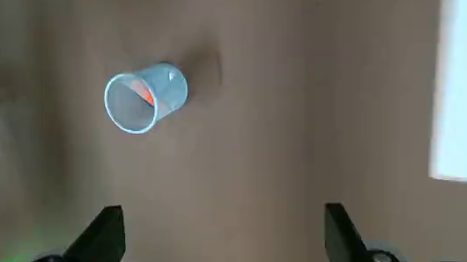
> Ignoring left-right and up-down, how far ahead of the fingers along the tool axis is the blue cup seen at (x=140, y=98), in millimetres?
391 mm
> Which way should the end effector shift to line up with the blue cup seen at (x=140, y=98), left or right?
left
